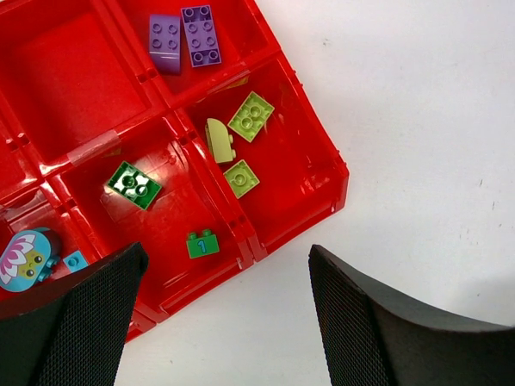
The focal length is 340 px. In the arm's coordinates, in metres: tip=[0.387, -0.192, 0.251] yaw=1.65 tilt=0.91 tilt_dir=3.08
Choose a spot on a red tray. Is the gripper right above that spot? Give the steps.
Red tray: pixel (68, 99)
Where the gripper would land: (197, 227)
Gap right in the picture ≈ -0.139 m
Gap up in the picture ≈ 0.135 m
Picture right, in the arm's axes = (cos(yaw), sin(yaw)) = (cos(1.65), sin(1.65)) = (-0.079, 0.997)
Picture up, in the arm's axes = (-sin(yaw), cos(yaw)) = (-0.997, -0.079)
Move = gap right · picture right + gap up · picture up = -0.139 · (-0.079, 0.997) + 0.135 · (-0.997, -0.079) = (-0.124, -0.149) m
Goal = tip + move = (0.387, -0.192) + (-0.124, -0.149) = (0.263, -0.341) m
Length of the move = √((-0.124)² + (-0.149)²) = 0.194 m
Lined up (within 0.02 m)? 0.194 ≥ 0.02, so no
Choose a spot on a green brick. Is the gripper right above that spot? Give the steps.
Green brick: pixel (129, 181)
Where the gripper would land: (197, 227)
Gap right in the picture ≈ -0.072 m
Gap up in the picture ≈ 0.049 m
Picture right, in the arm's axes = (cos(yaw), sin(yaw)) = (cos(1.65), sin(1.65)) = (-0.079, 0.997)
Picture up, in the arm's axes = (-sin(yaw), cos(yaw)) = (-0.997, -0.079)
Move = gap right · picture right + gap up · picture up = -0.072 · (-0.079, 0.997) + 0.049 · (-0.997, -0.079) = (-0.043, -0.076) m
Goal = tip + move = (0.387, -0.192) + (-0.043, -0.076) = (0.344, -0.268) m
Length of the move = √((-0.043)² + (-0.076)²) = 0.087 m
Lined up (within 0.02 m)? 0.087 ≥ 0.02, so no
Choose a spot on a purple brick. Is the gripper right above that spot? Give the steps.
Purple brick: pixel (203, 49)
Where the gripper would land: (197, 227)
Gap right in the picture ≈ 0.001 m
Gap up in the picture ≈ 0.189 m
Picture right, in the arm's axes = (cos(yaw), sin(yaw)) = (cos(1.65), sin(1.65)) = (-0.079, 0.997)
Picture up, in the arm's axes = (-sin(yaw), cos(yaw)) = (-0.997, -0.079)
Move = gap right · picture right + gap up · picture up = 0.001 · (-0.079, 0.997) + 0.189 · (-0.997, -0.079) = (-0.189, -0.014) m
Goal = tip + move = (0.387, -0.192) + (-0.189, -0.014) = (0.198, -0.206) m
Length of the move = √((-0.189)² + (-0.014)²) = 0.190 m
Lined up (within 0.02 m)? 0.190 ≥ 0.02, so no
